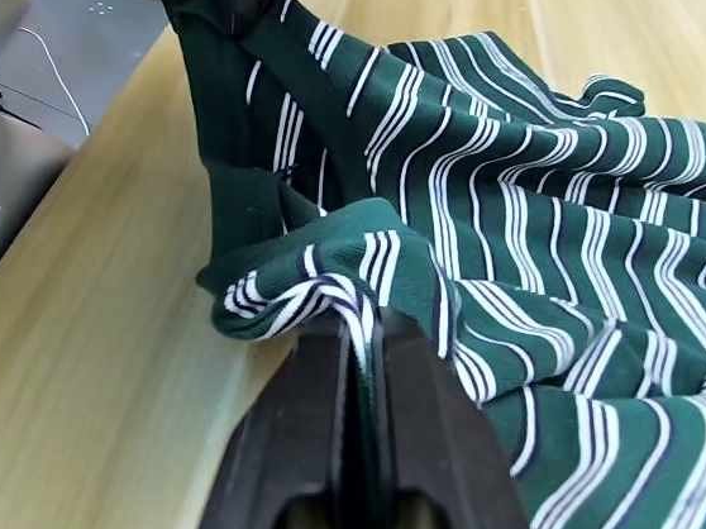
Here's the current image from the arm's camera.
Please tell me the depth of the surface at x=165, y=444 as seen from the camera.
Somewhere near 11.8 cm.
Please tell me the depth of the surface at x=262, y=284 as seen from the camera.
Somewhere near 10.4 cm.
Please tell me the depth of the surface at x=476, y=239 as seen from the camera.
Somewhere near 15.5 cm.
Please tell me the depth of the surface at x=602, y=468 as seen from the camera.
Somewhere near 11.3 cm.
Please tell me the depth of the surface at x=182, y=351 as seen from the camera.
Somewhere near 13.4 cm.
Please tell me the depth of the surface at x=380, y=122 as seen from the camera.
Somewhere near 15.5 cm.
